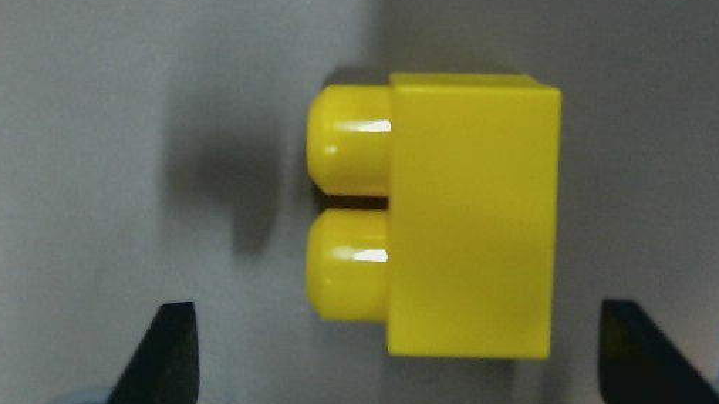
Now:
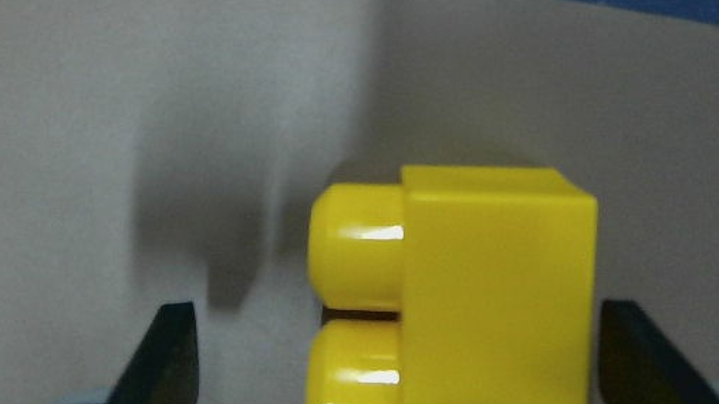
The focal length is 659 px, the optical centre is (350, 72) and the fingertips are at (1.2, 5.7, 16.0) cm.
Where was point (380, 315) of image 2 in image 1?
[370, 202]
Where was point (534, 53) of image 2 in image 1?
out of view
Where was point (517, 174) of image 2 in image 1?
[493, 77]
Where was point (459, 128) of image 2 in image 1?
[444, 39]
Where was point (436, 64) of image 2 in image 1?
out of view
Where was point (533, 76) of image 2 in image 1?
out of view
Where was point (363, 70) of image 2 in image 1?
out of view
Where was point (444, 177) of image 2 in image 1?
[427, 78]
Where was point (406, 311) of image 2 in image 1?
[393, 193]
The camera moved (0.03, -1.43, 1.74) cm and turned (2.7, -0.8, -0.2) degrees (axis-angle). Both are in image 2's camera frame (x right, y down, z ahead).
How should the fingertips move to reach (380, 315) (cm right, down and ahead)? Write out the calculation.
Same point in image 1: (370, 202)
Lens distortion: small
With the camera's turn undone = (370, 202) rotated by (-2.7, 0.8, 0.2) degrees = (379, 235)
Disparity in y = 235 - 315 = -80 px
Pixels from centre = 235 - 72 = 163 px
Depth = (focal length · move down - pixels from centre · move ahead) / disparity = (659 · (-1.43) - 163 · 1.74) / (-80) = (-942.37 - 283.62) / (-80) = -1225.99 / (-80) = 15.3 cm
Right of the camera = (x - centre x) · depth / focal length = (380 - 350) · 15.3 / 659 = 0.7 cm
Down from the camera = (y - centre y) · depth / focal length = (315 - 72) · 15.3 / 659 = 5.6 cm
From the fingertips = (right, down, depth) - fingertips = (0.7, 5.6, 15.3) - (1.2, 5.7, 16.0) = (-0.5, -0.1, -0.7) cm
Between the fingers? yes
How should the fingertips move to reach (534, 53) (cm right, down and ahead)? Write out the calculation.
Same point in image 1: out of view, so can't triangulate
Depth ≈ 15.9 cm
Right of the camera = (x - centre x) · depth / focal length = (534 - 350) · 15.9 / 659 = 4.4 cm
Down from the camera = (y - centre y) · depth / focal length = (53 - 72) · 15.9 / 659 = -0.5 cm
From the fingertips = (right, down, depth) - fingertips = (4.4, -0.5, 15.9) - (1.2, 5.7, 16.0) = (3.2, -6.2, -0.1) cm
Between the fingers? no
